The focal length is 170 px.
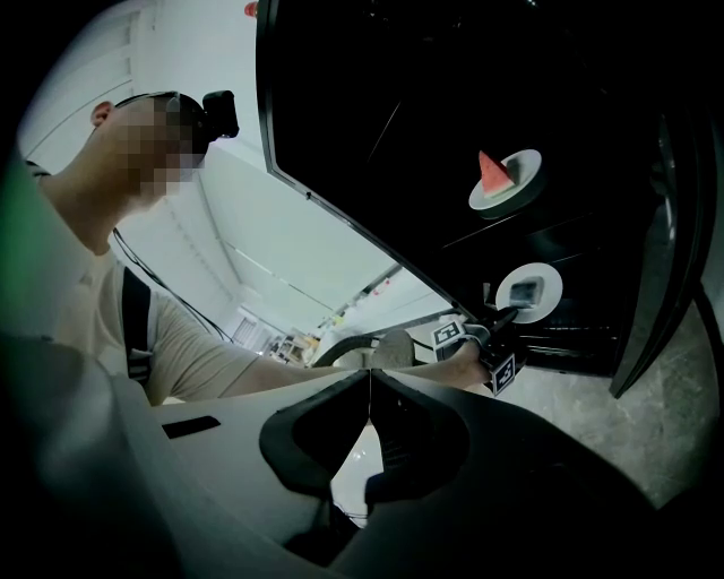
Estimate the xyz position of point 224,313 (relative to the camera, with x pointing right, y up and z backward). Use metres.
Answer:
(-3.592, -0.582, -3.450)

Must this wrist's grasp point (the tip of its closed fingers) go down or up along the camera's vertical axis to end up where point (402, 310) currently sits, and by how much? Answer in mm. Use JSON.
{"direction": "down", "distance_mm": 97}

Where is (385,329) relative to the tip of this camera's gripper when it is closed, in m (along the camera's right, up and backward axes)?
(0.160, -0.340, -1.562)

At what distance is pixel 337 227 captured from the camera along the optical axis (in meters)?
1.080

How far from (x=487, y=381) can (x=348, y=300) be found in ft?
5.512

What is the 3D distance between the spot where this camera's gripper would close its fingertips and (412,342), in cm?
61.6

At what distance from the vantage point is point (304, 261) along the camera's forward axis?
1579mm

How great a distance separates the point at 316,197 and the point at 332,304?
1959 mm

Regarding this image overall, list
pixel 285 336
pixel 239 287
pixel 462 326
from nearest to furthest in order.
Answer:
1. pixel 462 326
2. pixel 239 287
3. pixel 285 336

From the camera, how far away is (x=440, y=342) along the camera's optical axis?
29.7 centimetres

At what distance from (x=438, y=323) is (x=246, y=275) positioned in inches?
127.08

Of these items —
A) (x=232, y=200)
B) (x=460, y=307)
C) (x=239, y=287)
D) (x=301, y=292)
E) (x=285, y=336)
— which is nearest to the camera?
(x=460, y=307)

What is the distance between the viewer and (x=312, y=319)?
310.0 cm

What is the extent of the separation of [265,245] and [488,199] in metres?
1.959

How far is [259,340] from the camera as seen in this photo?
4.154 m

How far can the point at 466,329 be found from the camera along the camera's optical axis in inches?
10.97

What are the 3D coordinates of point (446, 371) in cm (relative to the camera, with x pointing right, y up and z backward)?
(11.5, -12.3, -23.1)

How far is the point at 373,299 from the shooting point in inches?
59.17

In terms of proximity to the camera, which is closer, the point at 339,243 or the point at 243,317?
the point at 339,243

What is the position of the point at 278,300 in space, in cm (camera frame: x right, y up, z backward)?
(-171.9, -18.8, -299.5)

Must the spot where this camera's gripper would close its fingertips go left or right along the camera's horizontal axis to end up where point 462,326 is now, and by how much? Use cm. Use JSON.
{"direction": "right", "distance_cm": 18.0}

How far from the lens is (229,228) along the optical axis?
5.427 feet

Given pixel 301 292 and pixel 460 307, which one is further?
pixel 301 292

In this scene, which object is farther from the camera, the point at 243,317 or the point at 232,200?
the point at 243,317

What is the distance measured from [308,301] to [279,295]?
762 millimetres

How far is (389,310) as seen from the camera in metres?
1.325

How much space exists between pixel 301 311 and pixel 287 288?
2.399 feet
